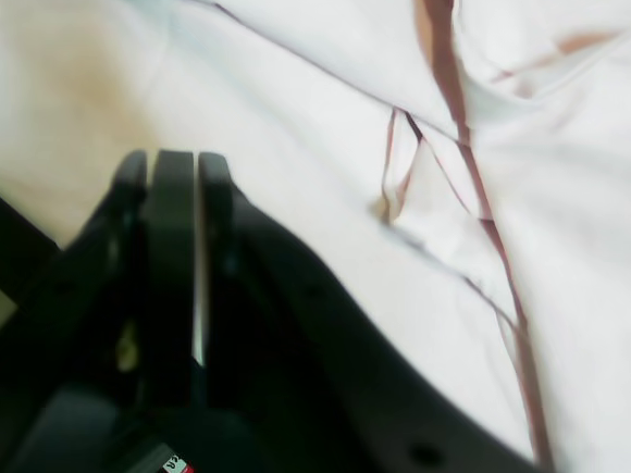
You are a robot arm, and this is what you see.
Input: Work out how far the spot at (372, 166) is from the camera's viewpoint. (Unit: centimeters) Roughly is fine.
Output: 20
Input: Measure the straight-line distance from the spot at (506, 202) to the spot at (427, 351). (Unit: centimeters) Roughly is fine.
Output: 5
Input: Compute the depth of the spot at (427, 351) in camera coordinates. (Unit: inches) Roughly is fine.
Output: 8
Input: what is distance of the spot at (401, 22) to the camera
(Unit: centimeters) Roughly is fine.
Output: 19
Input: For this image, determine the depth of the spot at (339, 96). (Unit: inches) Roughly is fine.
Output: 8
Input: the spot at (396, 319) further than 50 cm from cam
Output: No
